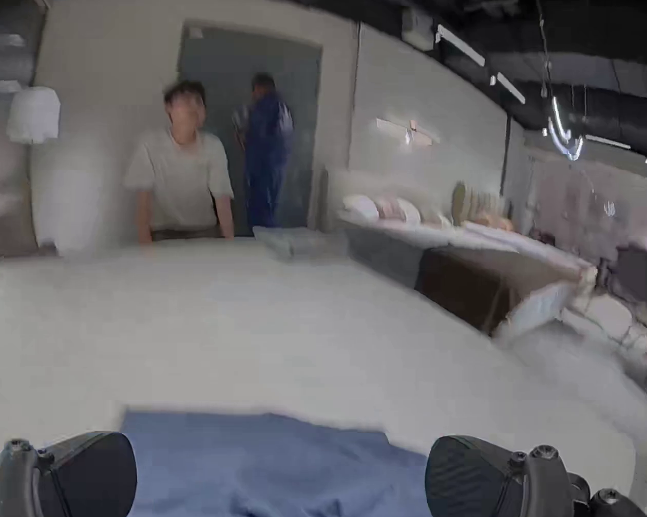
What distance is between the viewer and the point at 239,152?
2606mm

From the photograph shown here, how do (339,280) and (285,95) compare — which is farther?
(285,95)

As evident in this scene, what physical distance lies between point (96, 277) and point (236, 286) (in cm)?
45.0

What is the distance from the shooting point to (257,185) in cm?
223.2

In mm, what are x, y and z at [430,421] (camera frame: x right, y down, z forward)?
(169, 236, 375)

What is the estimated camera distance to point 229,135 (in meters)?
2.515

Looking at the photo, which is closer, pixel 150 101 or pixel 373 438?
pixel 373 438

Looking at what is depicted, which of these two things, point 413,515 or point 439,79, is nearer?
point 413,515

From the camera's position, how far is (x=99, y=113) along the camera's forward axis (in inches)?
70.93

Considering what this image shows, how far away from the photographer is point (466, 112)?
13.046 feet

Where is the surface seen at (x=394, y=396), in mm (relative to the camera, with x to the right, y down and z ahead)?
(120, 216, 425)

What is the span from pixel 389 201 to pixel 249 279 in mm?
2517

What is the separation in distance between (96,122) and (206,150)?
1585 millimetres

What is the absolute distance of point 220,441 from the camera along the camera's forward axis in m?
0.287

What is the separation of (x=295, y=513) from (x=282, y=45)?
3.353 m

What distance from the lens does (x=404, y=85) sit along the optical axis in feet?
10.814

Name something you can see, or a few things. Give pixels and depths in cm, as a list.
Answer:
- T-shirt [260, 504]: 21.5 cm

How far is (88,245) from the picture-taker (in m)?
1.996
